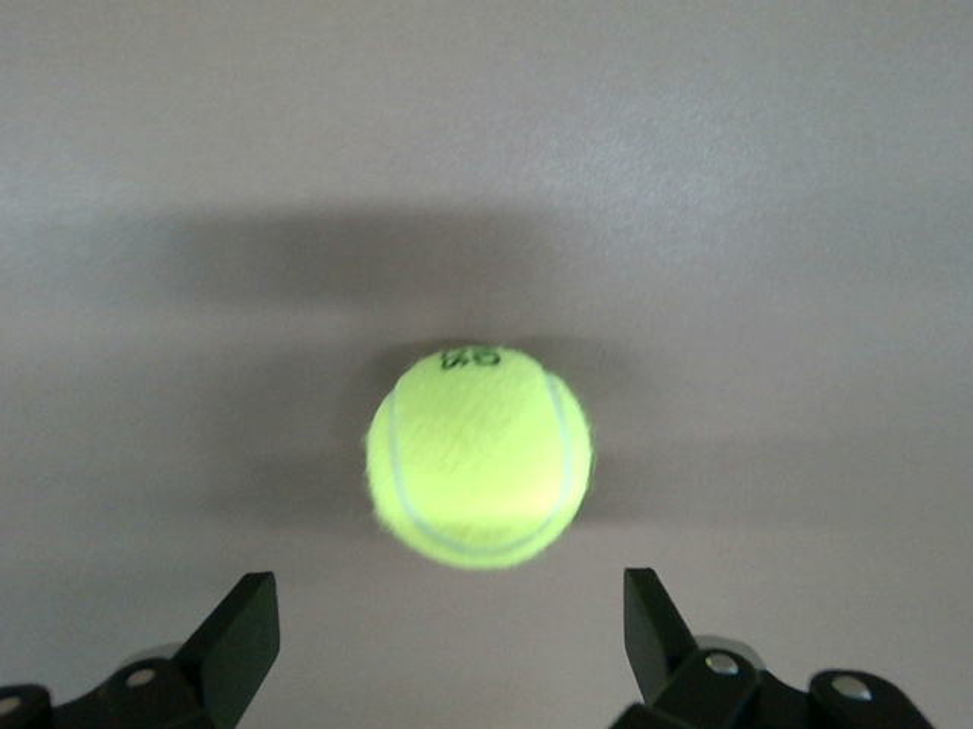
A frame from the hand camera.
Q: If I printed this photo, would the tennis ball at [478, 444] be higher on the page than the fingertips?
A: yes
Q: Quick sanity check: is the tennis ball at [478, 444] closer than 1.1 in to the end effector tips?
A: no
